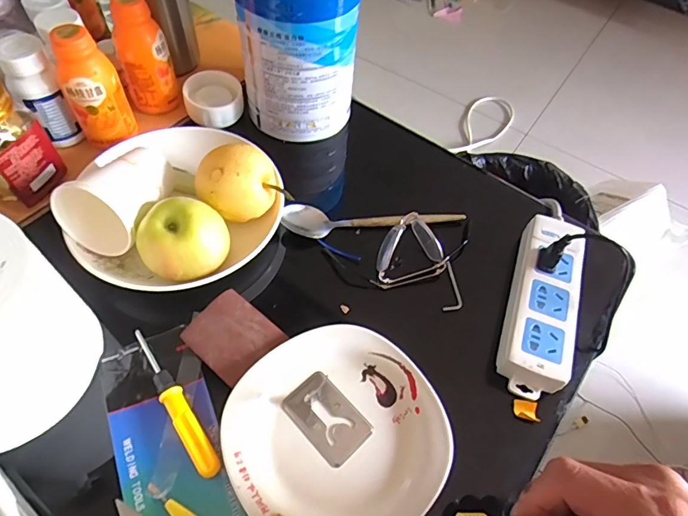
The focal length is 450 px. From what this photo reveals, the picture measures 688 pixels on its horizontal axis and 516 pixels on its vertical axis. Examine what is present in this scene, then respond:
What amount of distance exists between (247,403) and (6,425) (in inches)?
6.66

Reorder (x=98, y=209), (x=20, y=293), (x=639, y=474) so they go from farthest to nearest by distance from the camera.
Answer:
(x=98, y=209) > (x=20, y=293) > (x=639, y=474)

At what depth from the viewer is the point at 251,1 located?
0.422m

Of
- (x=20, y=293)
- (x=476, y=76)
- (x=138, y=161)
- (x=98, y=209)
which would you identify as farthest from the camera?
(x=476, y=76)

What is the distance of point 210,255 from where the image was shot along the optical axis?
39.4 centimetres

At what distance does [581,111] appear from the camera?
5.261ft

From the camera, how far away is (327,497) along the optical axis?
33.0 centimetres

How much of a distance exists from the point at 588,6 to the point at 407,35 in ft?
1.760

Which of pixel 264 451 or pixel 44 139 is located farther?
pixel 44 139

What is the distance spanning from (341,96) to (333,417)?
13.58 inches

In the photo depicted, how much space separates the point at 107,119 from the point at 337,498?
0.422 m

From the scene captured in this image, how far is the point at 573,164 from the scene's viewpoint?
46.58 inches

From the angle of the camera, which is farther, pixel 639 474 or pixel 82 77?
pixel 82 77

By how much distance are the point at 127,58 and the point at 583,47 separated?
1.422 meters

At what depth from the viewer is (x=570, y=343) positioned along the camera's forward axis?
1.264 feet

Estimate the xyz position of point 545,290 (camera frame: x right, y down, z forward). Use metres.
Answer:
(0.184, 0.030, 0.414)

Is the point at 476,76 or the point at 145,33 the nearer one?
the point at 145,33

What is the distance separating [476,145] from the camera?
1.116 m

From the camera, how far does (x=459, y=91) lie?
4.776ft

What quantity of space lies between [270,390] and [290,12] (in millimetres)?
341

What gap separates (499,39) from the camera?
4.485ft

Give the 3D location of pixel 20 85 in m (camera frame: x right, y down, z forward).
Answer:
(-0.309, -0.164, 0.433)

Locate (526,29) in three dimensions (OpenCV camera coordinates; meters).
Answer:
(0.551, -0.690, 1.371)
